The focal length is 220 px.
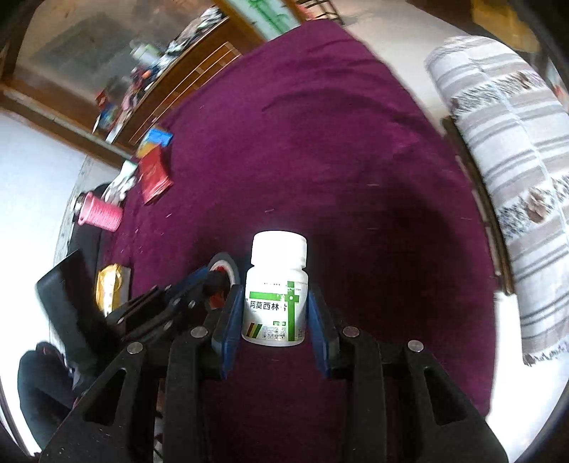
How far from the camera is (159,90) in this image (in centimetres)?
89.8

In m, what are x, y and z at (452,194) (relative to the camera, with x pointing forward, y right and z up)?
(0.128, 0.142, 0.031)

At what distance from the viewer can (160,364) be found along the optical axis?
6.4cm

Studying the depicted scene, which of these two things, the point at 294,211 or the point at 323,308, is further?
the point at 294,211

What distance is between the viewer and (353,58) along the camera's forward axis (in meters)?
0.223

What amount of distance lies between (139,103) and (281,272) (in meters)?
1.385

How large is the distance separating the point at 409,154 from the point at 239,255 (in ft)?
0.669

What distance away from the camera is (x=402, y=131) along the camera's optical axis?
0.536 feet

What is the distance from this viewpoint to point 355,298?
158 mm

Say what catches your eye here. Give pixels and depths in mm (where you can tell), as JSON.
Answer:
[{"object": "yellow packet", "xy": [110, 289]}, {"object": "striped cushioned bench", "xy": [516, 178]}, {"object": "pink thread spool", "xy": [100, 214]}, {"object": "white medicine bottle", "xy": [276, 303], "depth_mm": 102}]

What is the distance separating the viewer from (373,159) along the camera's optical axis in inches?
7.05

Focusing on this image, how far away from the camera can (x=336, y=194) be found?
195mm

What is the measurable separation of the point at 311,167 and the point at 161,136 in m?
0.473

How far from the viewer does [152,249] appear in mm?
381

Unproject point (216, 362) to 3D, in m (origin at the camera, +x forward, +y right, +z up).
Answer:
(0.068, -0.021, -0.046)

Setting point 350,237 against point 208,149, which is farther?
point 208,149

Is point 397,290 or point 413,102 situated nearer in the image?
point 397,290

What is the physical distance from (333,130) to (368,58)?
147 millimetres
